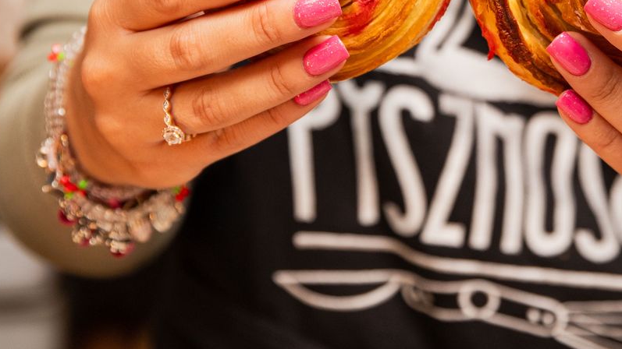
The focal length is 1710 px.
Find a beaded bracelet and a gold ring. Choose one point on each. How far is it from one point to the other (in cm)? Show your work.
Beaded bracelet: pixel (90, 197), depth ≈ 61.6 cm
Gold ring: pixel (171, 125), depth ≈ 57.6 cm
Offset in the image plane ≈ 4.6 cm
Depth offset = 61.6 − 57.6 = 4.0 cm
Total distance = √(offset in the image plane² + depth offset²) = √(4.6² + 4.0²) = 6.1 cm
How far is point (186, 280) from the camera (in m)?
0.81
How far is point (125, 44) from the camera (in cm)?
56.1
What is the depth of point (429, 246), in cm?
77.3
